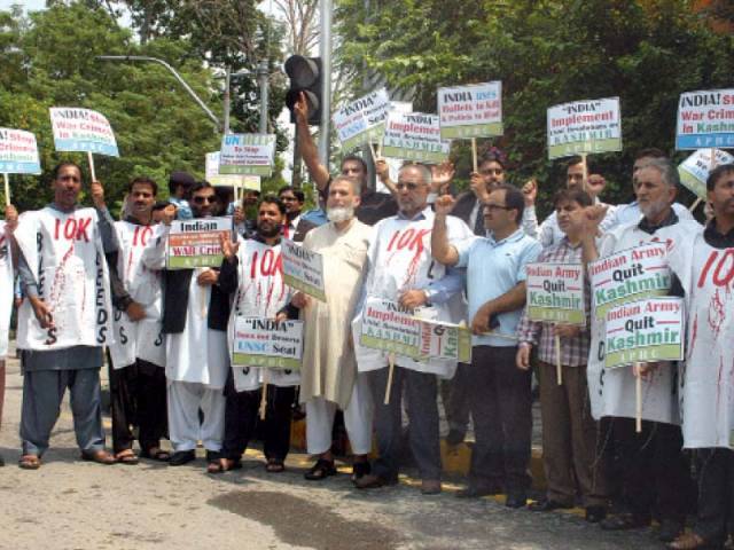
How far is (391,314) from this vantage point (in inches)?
301

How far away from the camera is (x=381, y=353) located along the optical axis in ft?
25.8

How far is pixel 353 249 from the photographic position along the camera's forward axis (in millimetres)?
8227

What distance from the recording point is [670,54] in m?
14.6

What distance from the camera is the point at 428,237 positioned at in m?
7.91

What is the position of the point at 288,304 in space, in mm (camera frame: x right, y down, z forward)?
(-553, 206, 8430)

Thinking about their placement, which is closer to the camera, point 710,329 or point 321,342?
point 710,329

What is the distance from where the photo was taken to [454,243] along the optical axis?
779 cm

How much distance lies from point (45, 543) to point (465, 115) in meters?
4.17

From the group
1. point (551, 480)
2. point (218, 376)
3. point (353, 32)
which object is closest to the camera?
point (551, 480)

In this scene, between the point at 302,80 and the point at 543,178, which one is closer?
the point at 302,80

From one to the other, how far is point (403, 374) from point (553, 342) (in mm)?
1205

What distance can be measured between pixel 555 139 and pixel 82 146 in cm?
356

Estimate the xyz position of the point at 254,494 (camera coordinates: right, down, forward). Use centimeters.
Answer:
(-72, 139, 760)

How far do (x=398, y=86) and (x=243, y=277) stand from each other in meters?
12.2

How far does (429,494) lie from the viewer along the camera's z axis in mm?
7695

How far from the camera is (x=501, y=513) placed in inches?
282

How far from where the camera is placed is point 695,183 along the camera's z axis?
7.93 meters

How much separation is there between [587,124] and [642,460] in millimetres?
2411

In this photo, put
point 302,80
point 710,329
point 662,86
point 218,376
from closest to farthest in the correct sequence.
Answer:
point 710,329
point 218,376
point 302,80
point 662,86

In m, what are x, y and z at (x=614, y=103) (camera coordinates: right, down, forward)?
(1.63, -1.13, 7.90)

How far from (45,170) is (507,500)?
24.2m

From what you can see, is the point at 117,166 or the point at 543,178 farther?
the point at 117,166
